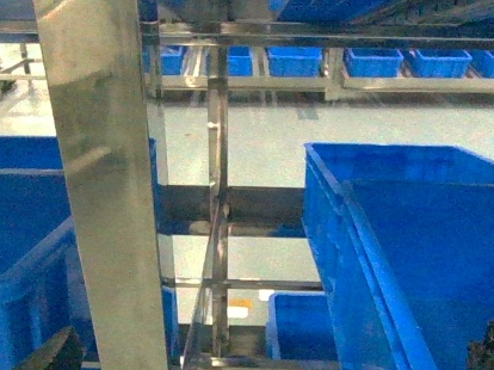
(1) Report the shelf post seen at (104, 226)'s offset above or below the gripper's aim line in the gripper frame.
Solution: The up/down offset of the shelf post seen at (104, 226) from the tool axis, in the tool frame, is 3.9 cm down.
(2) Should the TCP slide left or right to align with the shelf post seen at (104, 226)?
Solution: Relative to my fingers, the shelf post seen at (104, 226) is on my left.
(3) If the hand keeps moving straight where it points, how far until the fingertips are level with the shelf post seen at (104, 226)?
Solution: Only counting the approach direction, the shelf post seen at (104, 226) is forward of the fingertip plane by 10.8 cm.
